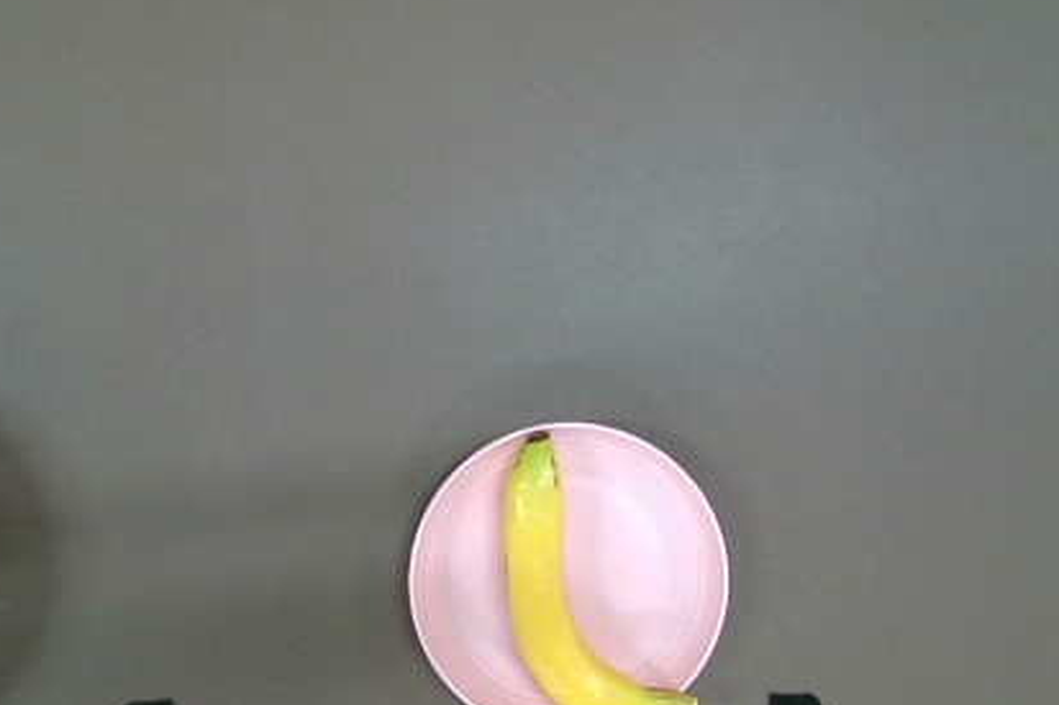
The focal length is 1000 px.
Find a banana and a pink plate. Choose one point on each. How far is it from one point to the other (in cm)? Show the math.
Banana: at (580, 683), depth ≈ 59.6 cm
Pink plate: at (644, 547), depth ≈ 62.6 cm
Offset in the image plane ≈ 8.7 cm
Depth offset = 62.6 - 59.6 = 3.0 cm
Total distance = √(offset in the image plane² + depth offset²) = √(8.7² + 3.0²) = 9.2 cm
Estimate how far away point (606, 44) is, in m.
0.627
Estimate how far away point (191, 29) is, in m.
0.623
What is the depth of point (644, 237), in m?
0.629
